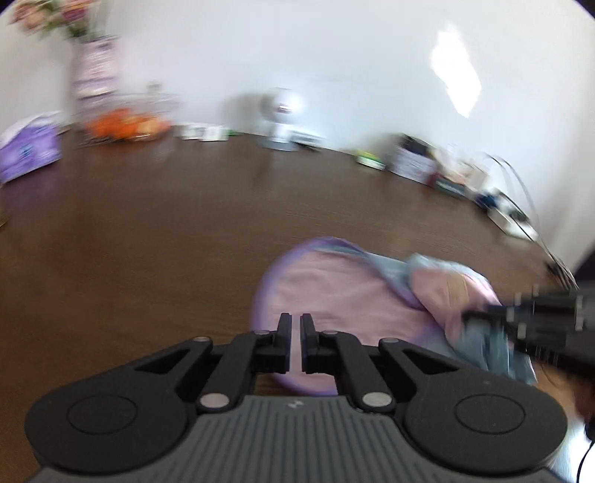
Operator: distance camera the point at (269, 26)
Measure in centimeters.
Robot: 49.8
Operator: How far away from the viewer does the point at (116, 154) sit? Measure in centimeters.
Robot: 41.1
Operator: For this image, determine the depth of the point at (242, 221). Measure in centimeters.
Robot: 31.3
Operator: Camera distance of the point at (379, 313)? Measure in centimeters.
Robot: 22.3
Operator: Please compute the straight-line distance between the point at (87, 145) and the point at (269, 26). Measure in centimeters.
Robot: 49.4
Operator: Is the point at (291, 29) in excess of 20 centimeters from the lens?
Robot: Yes
